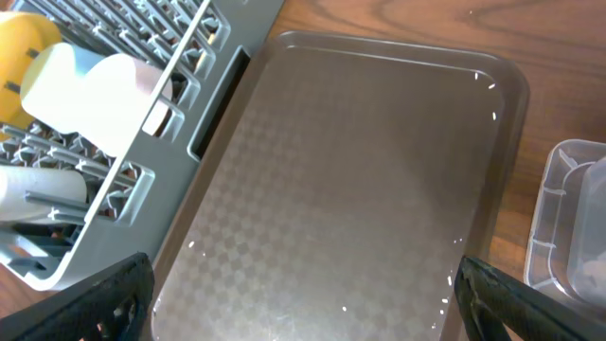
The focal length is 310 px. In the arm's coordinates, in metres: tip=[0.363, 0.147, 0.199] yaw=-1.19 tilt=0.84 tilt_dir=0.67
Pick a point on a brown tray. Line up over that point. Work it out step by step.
Brown tray: at (358, 157)
Where the gripper would land: (371, 286)
Error right in the picture ≈ -0.003 m
Error up in the picture ≈ 0.124 m
Picture right, in the arm's axes = (cos(yaw), sin(yaw)) = (cos(-1.19), sin(-1.19)) = (0.372, -0.928)
Picture up, in the arm's axes = (-sin(yaw), cos(yaw)) = (0.928, 0.372)
Move = error right * picture right + error up * picture up = -0.003 * (0.372, -0.928) + 0.124 * (0.928, 0.372) = (0.114, 0.049) m
Target = tip + move = (0.363, 0.147) + (0.114, 0.049) = (0.477, 0.196) m
Length of the move = sqrt(0.114^2 + 0.049^2) = 0.124 m
Lined up to begin with (within 0.02 m)? 0.124 >= 0.02, so no
